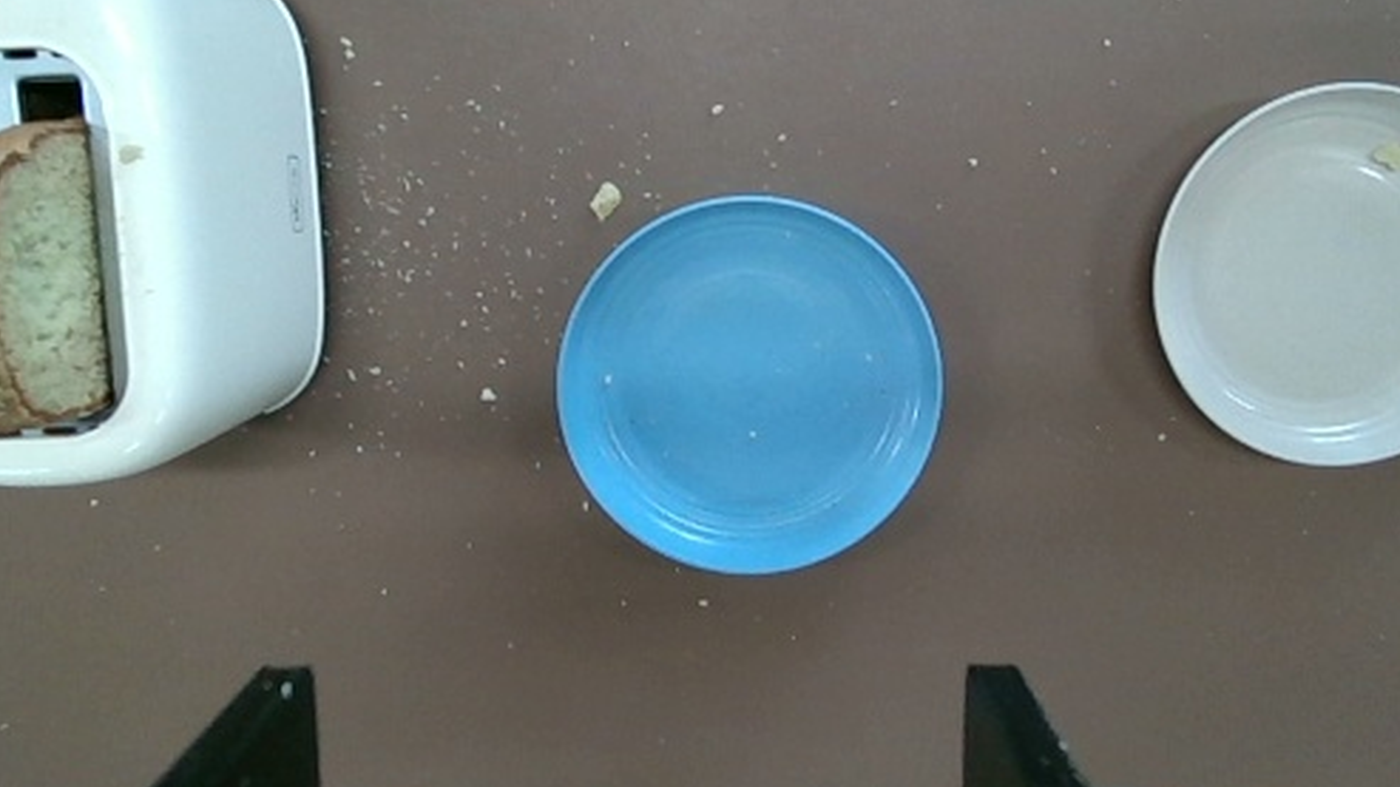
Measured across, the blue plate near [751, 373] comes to 197 millimeters.
